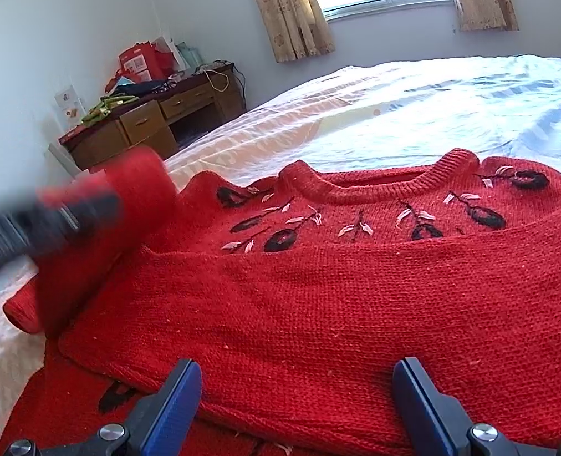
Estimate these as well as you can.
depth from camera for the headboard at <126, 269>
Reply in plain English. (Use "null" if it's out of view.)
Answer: null
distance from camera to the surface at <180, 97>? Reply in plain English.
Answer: 188.2 cm.
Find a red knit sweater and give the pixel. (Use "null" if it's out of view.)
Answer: <403, 292>
